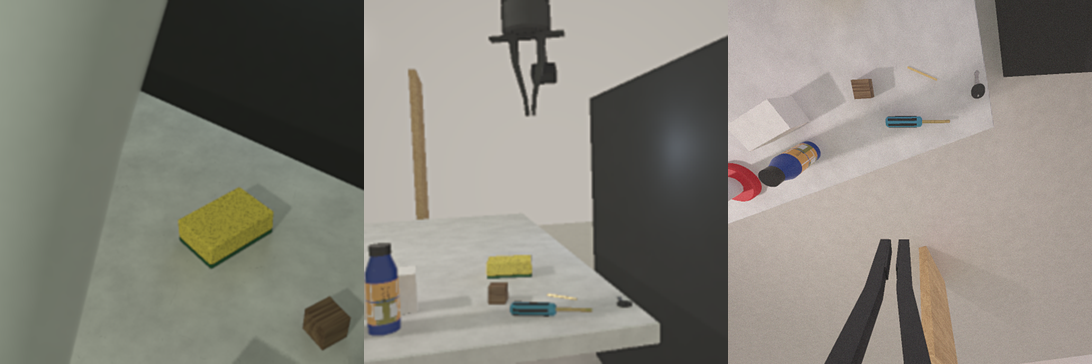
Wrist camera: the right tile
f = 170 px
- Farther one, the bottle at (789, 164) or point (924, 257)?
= point (924, 257)
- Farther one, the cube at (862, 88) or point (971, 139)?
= point (971, 139)
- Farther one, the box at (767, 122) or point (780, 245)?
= point (780, 245)
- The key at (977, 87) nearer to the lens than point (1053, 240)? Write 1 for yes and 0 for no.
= 1
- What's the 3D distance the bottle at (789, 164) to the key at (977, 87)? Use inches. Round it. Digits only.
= 14
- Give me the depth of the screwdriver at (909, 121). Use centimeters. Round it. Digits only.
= 32
